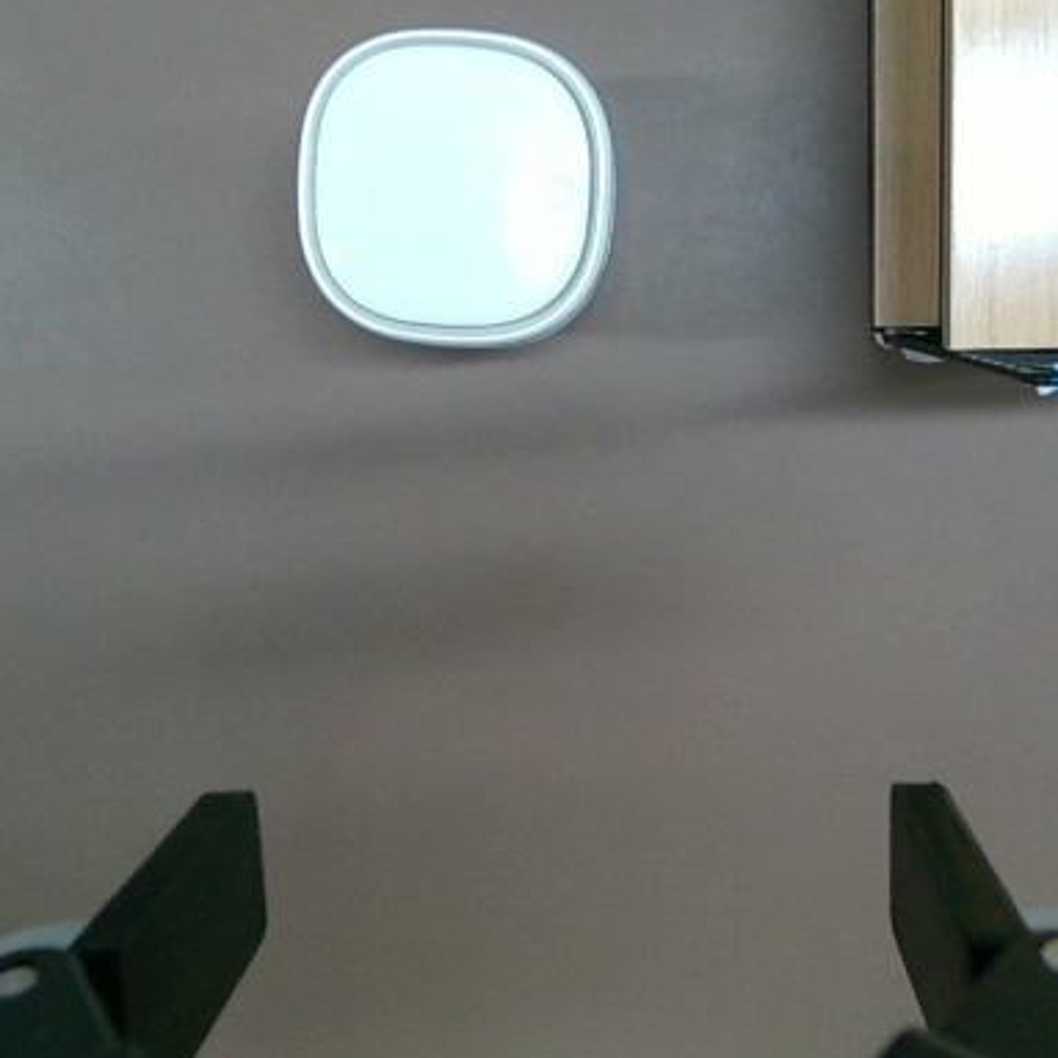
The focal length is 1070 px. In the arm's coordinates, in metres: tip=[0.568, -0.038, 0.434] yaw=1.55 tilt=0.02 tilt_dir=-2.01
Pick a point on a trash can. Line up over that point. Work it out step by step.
Trash can: at (454, 189)
Spot straight below the gripper: (654, 411)
Error right in the image ≈ -0.078 m
Error up in the image ≈ 0.111 m
Image right, in the arm's axes = (cos(yaw), sin(yaw)) = (cos(1.55), sin(1.55)) = (0.021, 1.000)
Image up, in the arm's axes = (-sin(yaw), cos(yaw)) = (-1.000, 0.021)
Move = error right × image right + error up × image up = -0.078 × (0.021, 1.000) + 0.111 × (-1.000, 0.021) = (-0.113, -0.076) m
Goal = tip + move = (0.568, -0.038) + (-0.113, -0.076) = (0.455, -0.114) m
Distance to move = √((-0.113)² + (-0.076)²) = 0.136 m
Lined up already (within 0.02 m)? 0.136 ≥ 0.02, so no
